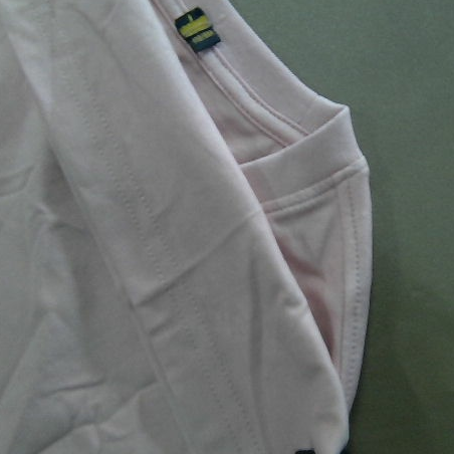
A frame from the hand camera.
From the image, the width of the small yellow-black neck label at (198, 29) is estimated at 1.2 cm.
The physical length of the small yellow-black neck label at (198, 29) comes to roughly 1.7 cm.
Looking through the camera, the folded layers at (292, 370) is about 15.9 cm away.
